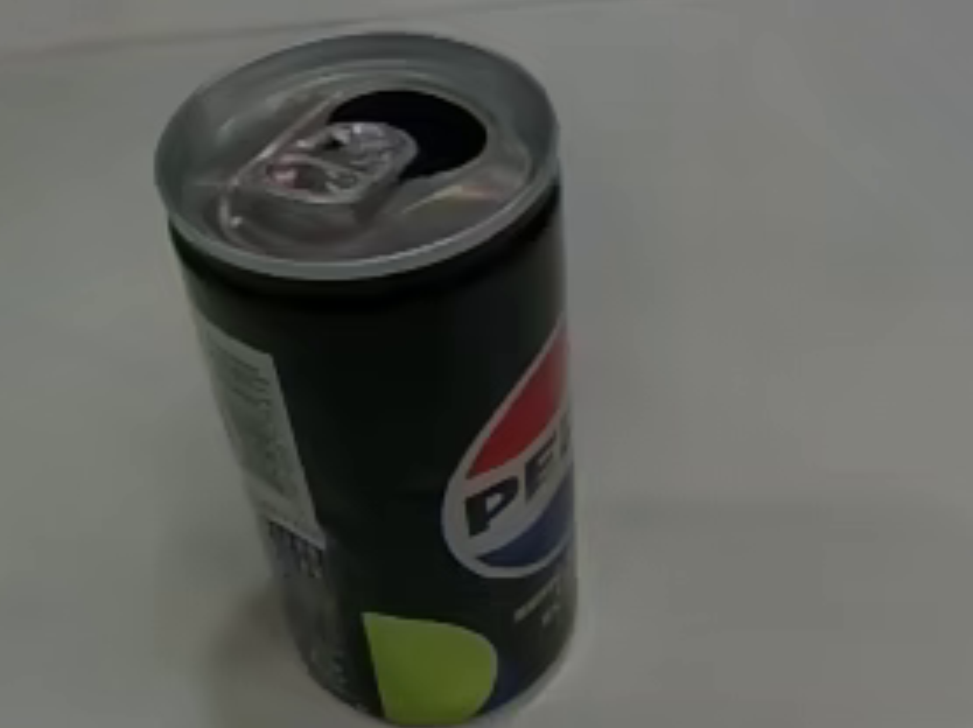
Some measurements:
[request] Figure out the length of the can at 376,379. Give it in cm. Reply in plain English.
[reply] Somewhere around 11.2 centimeters.
[request] The can at 376,379: how wide (cm)? Reply in plain English.
[reply] Maybe 4.9 centimeters.
